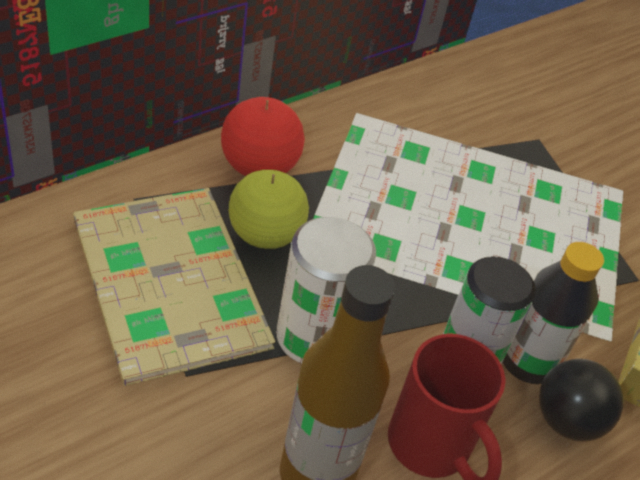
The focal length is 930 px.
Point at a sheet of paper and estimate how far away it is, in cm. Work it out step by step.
Pixel: (467, 209)
Edges: (330, 178), (616, 266)
Size in pixels = sqrt((616 - 330)^2 + (266 - 178)^2) = 299 px
Real size ≈ 29.6 cm
Depth = focal length * real size / size in pixels = 930 * 29.6 / 299 = 92.1 cm
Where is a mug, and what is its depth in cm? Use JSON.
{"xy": [438, 426], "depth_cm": 67.6}
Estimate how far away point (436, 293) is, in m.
0.855
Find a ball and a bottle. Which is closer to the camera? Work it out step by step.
Ball: pixel (581, 400), depth ≈ 72.6 cm
Bottle: pixel (341, 385), depth ≈ 58.9 cm
Compare the depths: 58.9 < 72.6
Answer: bottle
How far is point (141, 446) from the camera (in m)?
0.713
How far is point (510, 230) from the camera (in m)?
0.923
